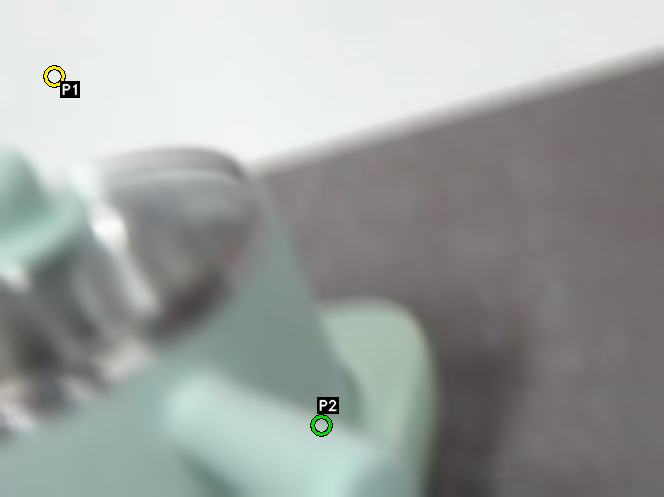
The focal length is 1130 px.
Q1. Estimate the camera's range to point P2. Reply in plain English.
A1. The depth is 29.5cm.

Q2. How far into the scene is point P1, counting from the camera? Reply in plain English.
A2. It's about 82.7cm away.

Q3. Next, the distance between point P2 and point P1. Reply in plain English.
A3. I'd say 59.1cm.

